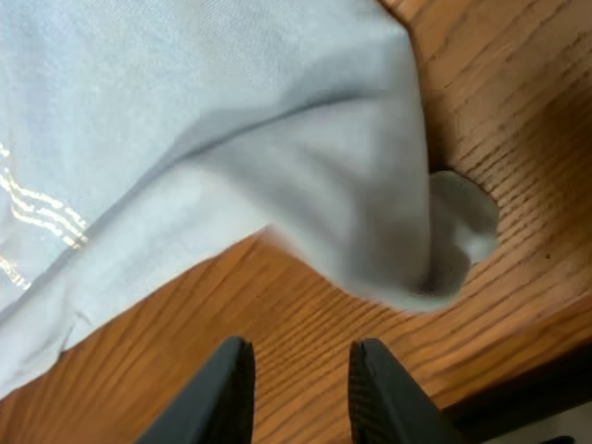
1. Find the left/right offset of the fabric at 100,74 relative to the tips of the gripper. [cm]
left: 7.8
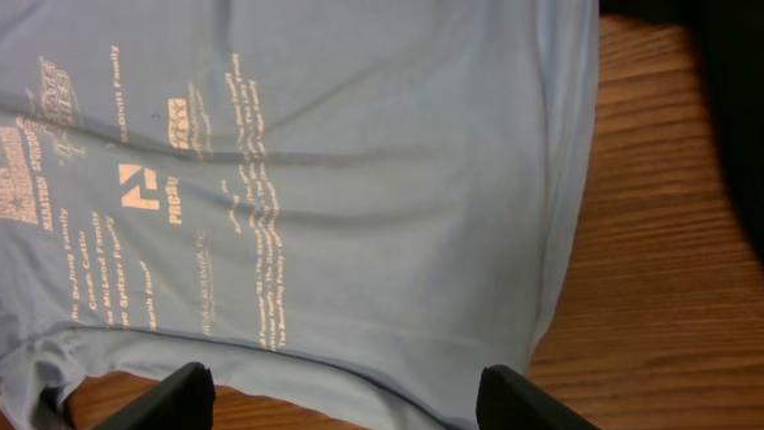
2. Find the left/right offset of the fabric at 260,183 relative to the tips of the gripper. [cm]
left: 6.5
